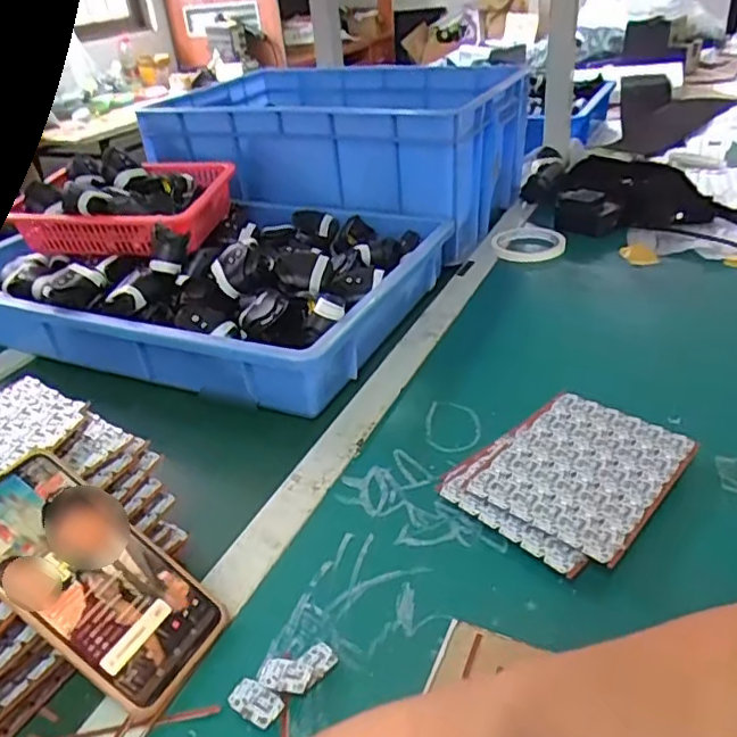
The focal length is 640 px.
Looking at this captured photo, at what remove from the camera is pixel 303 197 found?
916 millimetres

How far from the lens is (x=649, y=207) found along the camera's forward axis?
2.912ft

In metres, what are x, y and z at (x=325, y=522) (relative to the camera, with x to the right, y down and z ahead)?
(-0.032, 0.115, 0.478)

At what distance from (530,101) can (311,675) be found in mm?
1192

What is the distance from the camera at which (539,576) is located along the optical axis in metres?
0.415

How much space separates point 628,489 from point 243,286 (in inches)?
16.14

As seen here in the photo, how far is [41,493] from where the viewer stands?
15.58 inches

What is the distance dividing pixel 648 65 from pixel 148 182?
5.012ft

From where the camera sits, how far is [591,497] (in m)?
0.453

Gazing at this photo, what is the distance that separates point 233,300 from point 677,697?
0.528m

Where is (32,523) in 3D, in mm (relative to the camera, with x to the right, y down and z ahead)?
(-200, 93, 384)

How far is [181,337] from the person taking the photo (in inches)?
23.43

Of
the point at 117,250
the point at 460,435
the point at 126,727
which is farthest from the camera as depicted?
the point at 117,250

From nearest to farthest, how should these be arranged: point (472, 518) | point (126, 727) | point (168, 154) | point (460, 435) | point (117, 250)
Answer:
1. point (126, 727)
2. point (472, 518)
3. point (460, 435)
4. point (117, 250)
5. point (168, 154)

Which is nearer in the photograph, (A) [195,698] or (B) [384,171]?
(A) [195,698]

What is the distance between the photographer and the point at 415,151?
819 millimetres

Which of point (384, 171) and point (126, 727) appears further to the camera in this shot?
point (384, 171)

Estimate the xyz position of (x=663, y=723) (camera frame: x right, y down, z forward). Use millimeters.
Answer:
(120, 145, 262)

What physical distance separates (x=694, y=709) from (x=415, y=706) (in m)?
0.119

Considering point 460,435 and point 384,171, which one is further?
point 384,171

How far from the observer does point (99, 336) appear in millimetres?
676

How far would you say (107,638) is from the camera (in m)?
0.368

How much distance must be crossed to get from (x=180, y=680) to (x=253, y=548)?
0.344ft
